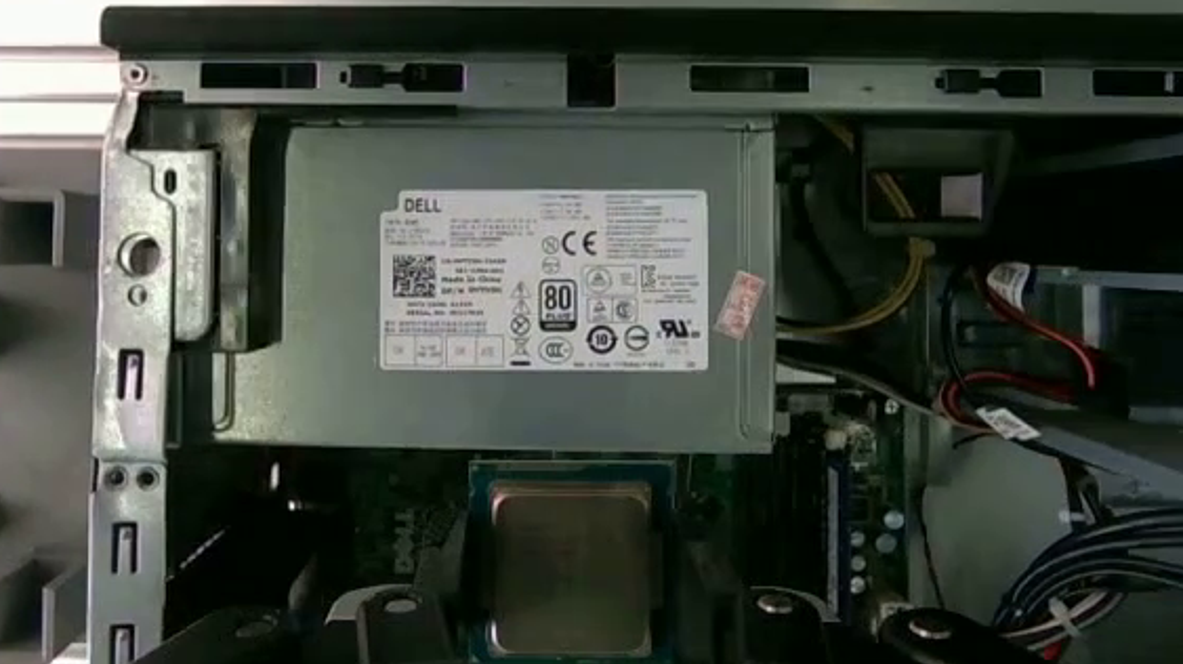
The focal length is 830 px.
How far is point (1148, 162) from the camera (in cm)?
22.6
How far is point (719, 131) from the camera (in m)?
0.197
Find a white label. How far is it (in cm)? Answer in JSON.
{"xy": [557, 278], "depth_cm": 19.7}
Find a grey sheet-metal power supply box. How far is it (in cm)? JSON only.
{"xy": [503, 284], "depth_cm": 19.7}
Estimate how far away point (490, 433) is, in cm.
19.6
